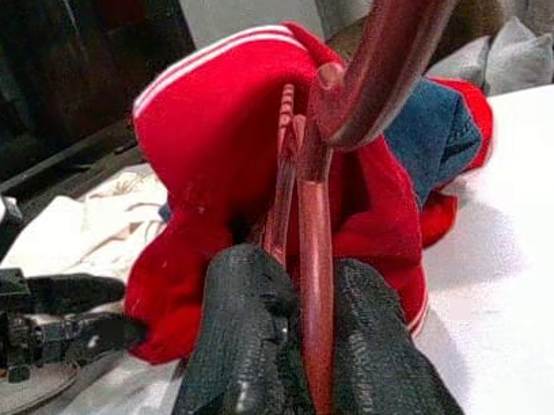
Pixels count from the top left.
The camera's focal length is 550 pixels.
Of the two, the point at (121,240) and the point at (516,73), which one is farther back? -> point at (516,73)
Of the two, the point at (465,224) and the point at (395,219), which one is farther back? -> point at (465,224)
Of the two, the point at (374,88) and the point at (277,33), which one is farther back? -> point at (277,33)
